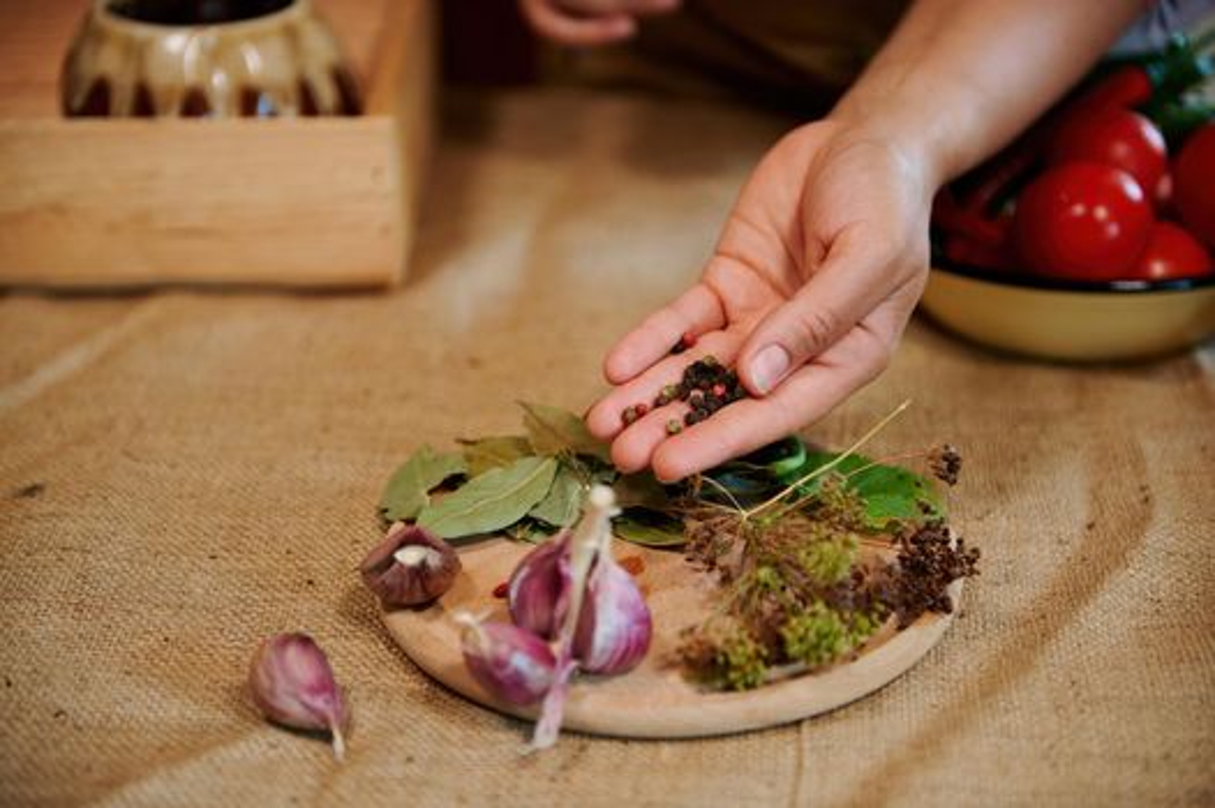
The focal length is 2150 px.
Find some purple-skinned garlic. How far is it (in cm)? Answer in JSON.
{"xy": [610, 619], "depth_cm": 77.9}
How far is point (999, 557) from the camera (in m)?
0.908
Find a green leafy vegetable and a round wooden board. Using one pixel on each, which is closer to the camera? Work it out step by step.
Green leafy vegetable: pixel (878, 488), depth ~ 88.6 cm
Round wooden board: pixel (657, 672), depth ~ 80.1 cm
Comparison: 80.1 < 88.6
Closer: round wooden board
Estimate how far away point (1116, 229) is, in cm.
99.9
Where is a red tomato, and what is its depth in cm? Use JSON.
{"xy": [1082, 222], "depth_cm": 99.9}
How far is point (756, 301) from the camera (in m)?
0.965
